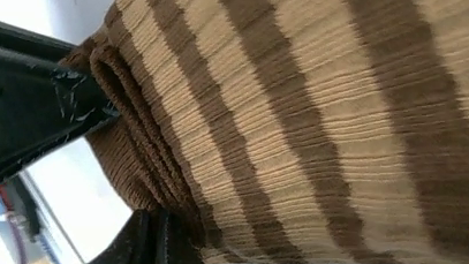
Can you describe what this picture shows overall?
A piece of striped brown and tan ribbed fabric fills most of the view, seen very close up. A black gripper finger reaches in from the left and touches the fabric near a folded edge. Behind it is a pale surface, with some blurry dark and coloured shapes in the lower left corner.

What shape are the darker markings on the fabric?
Long, roughly parallel bands

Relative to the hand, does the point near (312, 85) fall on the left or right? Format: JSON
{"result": "right"}

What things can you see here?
I can see a striped knitted fabric, a black gripper finger, a pale surface and some blurry shapes in the corner.

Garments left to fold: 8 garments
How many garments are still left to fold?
There are 8 garments left to fold.

